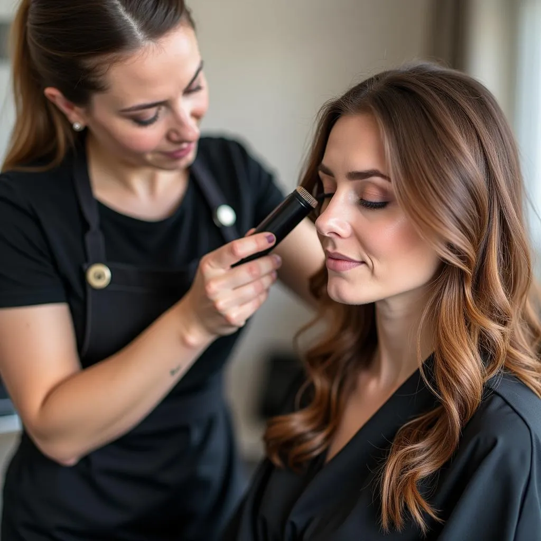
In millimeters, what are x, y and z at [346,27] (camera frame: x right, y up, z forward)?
(317, 1012, 2656)

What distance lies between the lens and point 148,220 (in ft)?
3.79

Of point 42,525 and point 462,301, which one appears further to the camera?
point 42,525

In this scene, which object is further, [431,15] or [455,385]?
[431,15]

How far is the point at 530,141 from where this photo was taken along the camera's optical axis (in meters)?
2.20

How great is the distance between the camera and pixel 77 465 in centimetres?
114

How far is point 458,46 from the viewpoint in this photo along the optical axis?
2.22m

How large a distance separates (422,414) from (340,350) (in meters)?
0.26

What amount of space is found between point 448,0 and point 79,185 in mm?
1749

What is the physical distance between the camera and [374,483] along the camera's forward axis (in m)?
0.90

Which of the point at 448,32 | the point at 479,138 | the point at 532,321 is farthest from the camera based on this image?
the point at 448,32

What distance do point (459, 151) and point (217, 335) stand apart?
0.47 m

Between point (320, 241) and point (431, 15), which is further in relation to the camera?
point (431, 15)

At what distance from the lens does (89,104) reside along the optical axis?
1000 millimetres

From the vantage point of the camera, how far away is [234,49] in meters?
2.60

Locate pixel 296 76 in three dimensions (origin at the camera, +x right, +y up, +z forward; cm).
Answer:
(11, 81, 267)

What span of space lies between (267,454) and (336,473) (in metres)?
0.21

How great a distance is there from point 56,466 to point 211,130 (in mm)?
1831

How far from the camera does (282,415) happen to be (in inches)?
47.3

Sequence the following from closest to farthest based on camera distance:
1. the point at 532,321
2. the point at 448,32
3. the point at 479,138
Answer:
the point at 479,138 → the point at 532,321 → the point at 448,32

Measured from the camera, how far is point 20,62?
1.08m

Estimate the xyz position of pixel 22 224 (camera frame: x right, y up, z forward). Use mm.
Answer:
(-400, 75, 1033)

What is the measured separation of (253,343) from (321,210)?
1915mm
